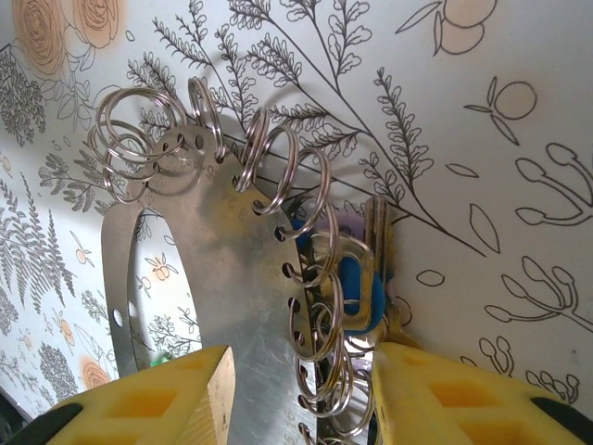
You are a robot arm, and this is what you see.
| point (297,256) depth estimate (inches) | 4 |
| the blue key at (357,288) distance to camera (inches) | 4 |
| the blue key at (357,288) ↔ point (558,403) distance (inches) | 2 |
